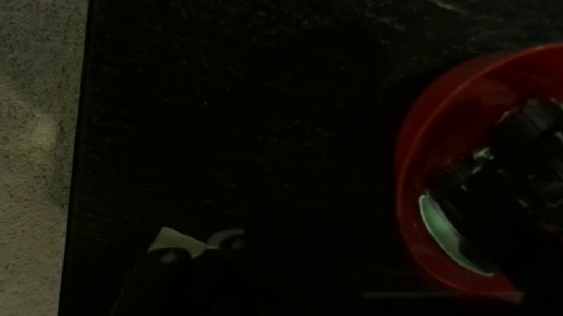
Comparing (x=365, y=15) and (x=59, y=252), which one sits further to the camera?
(x=59, y=252)

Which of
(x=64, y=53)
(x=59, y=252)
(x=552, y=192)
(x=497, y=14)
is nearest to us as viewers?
(x=552, y=192)

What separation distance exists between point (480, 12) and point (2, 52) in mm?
684

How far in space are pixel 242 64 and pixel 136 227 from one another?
0.109m

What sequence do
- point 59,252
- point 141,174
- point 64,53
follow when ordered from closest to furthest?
point 141,174
point 64,53
point 59,252

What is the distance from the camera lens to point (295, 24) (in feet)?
0.589

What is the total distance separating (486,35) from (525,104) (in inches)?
1.63

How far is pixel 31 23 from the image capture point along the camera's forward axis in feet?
1.993

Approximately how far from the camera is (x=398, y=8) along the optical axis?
0.580 ft

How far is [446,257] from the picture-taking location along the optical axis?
0.178 m

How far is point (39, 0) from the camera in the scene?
594 millimetres

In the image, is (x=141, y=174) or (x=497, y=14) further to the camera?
(x=141, y=174)

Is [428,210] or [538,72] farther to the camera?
[428,210]

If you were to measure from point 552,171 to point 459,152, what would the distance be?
0.133ft

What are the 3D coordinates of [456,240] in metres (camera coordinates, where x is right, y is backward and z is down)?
(0.082, -0.182, 0.039)

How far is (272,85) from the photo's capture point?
0.191 m

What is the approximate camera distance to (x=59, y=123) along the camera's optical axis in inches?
26.37

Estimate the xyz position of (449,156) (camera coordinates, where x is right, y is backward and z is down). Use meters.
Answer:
(0.081, -0.189, -0.001)

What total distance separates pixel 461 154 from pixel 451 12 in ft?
0.214

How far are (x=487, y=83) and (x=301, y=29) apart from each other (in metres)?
0.086

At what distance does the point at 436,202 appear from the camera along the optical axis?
18.3 centimetres

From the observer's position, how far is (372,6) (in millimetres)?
176

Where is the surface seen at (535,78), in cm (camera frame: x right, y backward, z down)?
(10.9, -16.5, -3.4)
